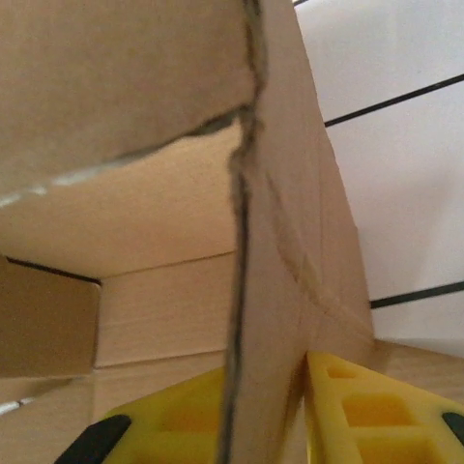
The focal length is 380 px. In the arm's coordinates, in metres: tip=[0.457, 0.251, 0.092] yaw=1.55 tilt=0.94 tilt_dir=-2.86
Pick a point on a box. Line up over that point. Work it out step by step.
Box: pixel (217, 265)
Where the gripper would land: (353, 387)
Error right in the image ≈ -0.062 m
Error up in the image ≈ 0.061 m
Image right, in the arm's axes = (cos(yaw), sin(yaw)) = (cos(1.55), sin(1.55)) = (0.021, 1.000)
Image up, in the arm's axes = (-sin(yaw), cos(yaw)) = (-1.000, 0.021)
Move = error right × image right + error up × image up = -0.062 × (0.021, 1.000) + 0.061 × (-1.000, 0.021) = (-0.062, -0.061) m
New position = tip + move = (0.457, 0.251) + (-0.062, -0.061) = (0.395, 0.190) m
Distance to move = √((-0.062)² + (-0.061)²) = 0.087 m
Already lined up (within 0.02 m)? 0.087 ≥ 0.02, so no
